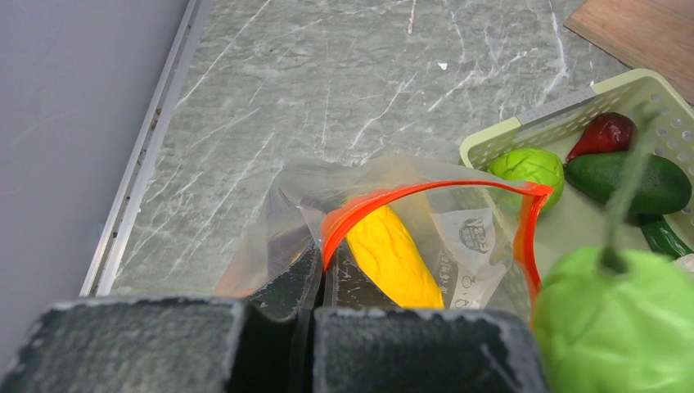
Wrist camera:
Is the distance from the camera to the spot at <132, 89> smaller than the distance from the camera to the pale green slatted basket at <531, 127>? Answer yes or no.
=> no
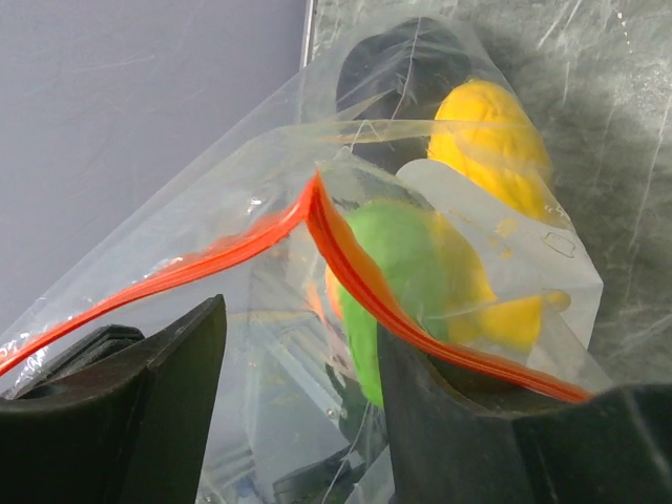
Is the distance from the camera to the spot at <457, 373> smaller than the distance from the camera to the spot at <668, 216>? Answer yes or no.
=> yes
